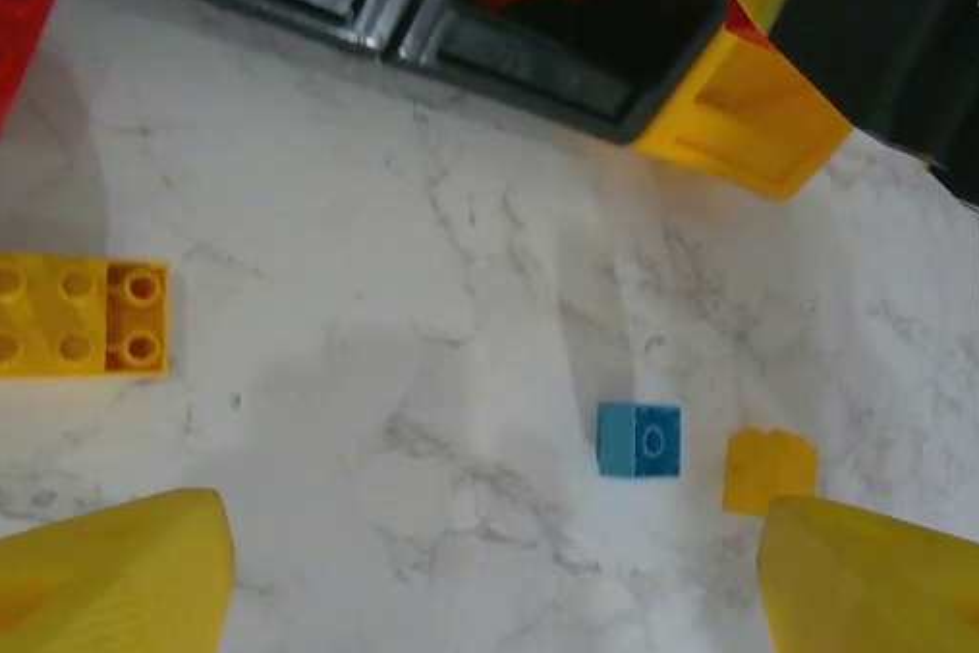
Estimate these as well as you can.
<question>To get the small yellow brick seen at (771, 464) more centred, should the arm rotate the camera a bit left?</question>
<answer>no</answer>
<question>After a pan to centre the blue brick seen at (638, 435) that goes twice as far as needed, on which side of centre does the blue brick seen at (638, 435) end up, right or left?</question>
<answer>left</answer>
